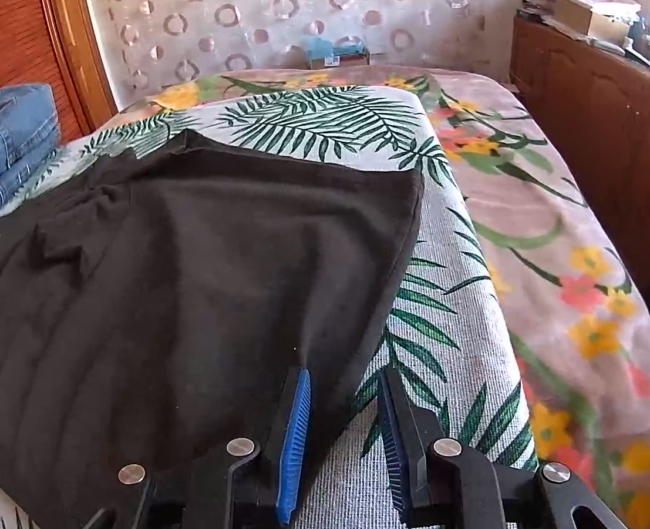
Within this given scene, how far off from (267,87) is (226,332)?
4.029ft

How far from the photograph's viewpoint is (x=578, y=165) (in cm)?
115.0

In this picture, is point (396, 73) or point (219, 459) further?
point (396, 73)

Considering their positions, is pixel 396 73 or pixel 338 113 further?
pixel 396 73

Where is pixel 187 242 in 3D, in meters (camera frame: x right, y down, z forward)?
(-0.071, -0.012, 0.179)

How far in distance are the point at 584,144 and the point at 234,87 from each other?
1.341 meters

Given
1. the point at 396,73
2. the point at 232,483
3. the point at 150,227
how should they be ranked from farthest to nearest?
the point at 396,73 → the point at 150,227 → the point at 232,483

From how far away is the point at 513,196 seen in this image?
61.7 centimetres

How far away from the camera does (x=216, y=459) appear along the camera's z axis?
0.072 meters

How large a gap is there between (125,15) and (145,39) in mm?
219

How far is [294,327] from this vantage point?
14.0 cm

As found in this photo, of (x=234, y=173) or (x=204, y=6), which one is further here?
(x=204, y=6)

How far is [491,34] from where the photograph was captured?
1519mm

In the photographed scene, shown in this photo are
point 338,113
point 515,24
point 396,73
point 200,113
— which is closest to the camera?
point 338,113

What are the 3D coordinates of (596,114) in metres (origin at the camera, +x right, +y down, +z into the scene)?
(0.993, -0.580, 0.984)

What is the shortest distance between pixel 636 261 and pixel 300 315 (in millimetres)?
1215

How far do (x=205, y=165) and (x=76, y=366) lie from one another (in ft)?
0.527

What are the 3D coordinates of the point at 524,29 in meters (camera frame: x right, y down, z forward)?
(0.997, -1.237, 1.365)

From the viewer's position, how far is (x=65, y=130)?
39.91 inches

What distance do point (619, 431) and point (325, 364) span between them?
405mm

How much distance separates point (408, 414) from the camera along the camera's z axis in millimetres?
88

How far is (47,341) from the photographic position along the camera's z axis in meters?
0.146

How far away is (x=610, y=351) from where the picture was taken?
36.1 centimetres
